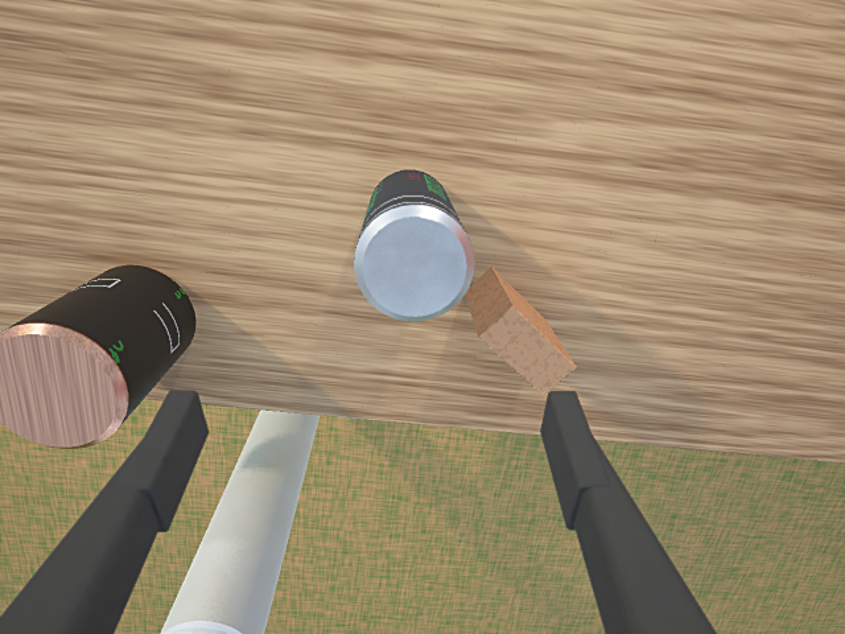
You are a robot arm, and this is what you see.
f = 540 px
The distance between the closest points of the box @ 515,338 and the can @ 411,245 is 0.041 m.
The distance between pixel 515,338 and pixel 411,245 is 0.108 m.
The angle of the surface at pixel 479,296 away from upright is 0°.
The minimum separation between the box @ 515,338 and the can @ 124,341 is 0.187 m.
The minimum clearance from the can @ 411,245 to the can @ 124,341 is 0.136 m.
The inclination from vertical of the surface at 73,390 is 90°.
